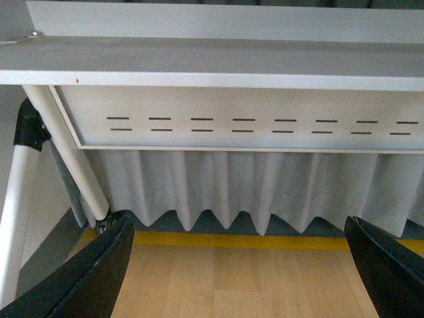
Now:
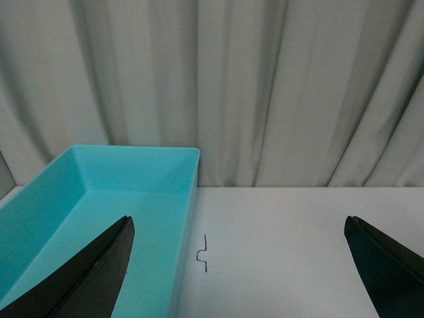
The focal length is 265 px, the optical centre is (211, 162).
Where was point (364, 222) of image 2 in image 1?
on the gripper
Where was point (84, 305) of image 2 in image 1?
on the gripper
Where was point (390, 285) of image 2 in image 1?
on the gripper
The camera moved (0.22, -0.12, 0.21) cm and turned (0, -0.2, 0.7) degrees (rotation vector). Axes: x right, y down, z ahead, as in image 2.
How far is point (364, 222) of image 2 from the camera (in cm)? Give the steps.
Match in image 1: it moves with the camera, so can't triangulate
Depth ≈ 9.4 cm
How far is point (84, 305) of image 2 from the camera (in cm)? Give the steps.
Match in image 1: it moves with the camera, so can't triangulate
Depth ≈ 6.9 cm
